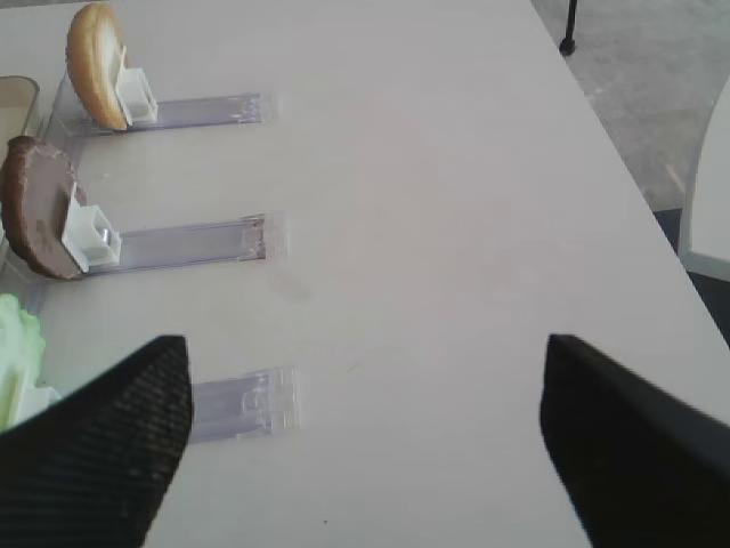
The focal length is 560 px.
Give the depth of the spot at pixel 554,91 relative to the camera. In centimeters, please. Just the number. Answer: 51.7
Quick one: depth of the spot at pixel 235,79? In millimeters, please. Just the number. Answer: 523
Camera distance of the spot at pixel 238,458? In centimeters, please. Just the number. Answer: 31.6
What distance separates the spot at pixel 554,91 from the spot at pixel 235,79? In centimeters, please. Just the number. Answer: 29.7
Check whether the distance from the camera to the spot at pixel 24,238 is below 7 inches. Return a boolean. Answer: False
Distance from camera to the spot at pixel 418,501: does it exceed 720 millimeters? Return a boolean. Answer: False
